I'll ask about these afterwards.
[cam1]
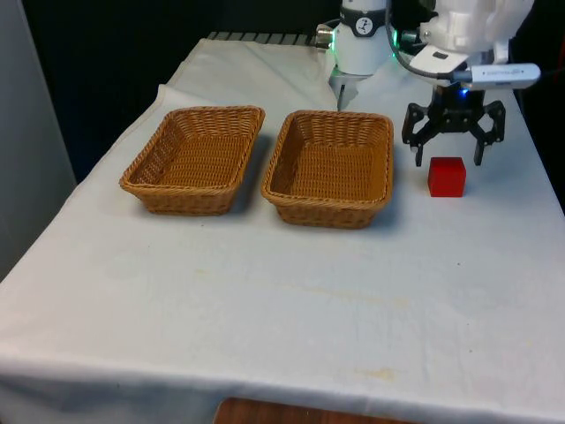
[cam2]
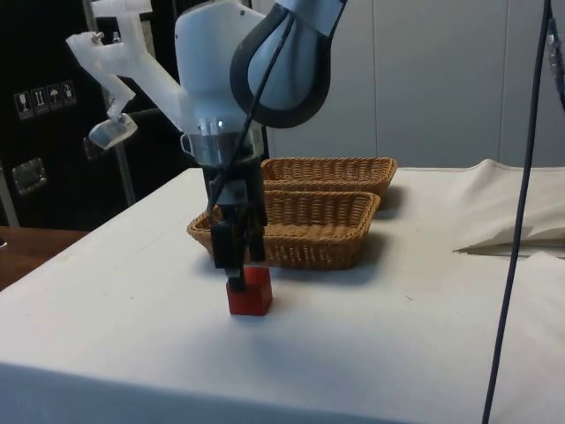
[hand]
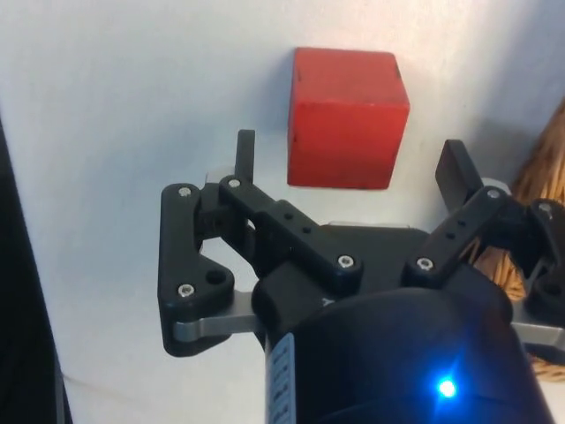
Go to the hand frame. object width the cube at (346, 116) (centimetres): 5.1
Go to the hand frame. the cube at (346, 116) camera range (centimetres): 23.2
